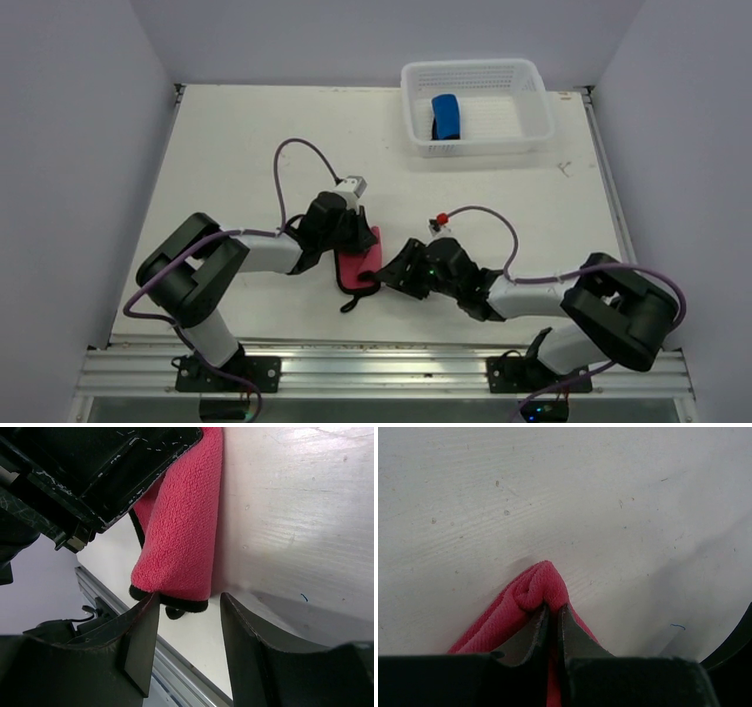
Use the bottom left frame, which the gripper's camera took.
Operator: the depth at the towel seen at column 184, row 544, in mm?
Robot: 142
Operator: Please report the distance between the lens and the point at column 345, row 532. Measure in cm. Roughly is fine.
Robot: 10
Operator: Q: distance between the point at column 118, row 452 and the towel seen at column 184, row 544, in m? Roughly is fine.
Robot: 0.06
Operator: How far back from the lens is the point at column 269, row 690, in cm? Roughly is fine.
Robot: 6
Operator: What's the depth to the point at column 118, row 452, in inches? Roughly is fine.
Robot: 5
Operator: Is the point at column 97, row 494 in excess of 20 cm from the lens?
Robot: Nope
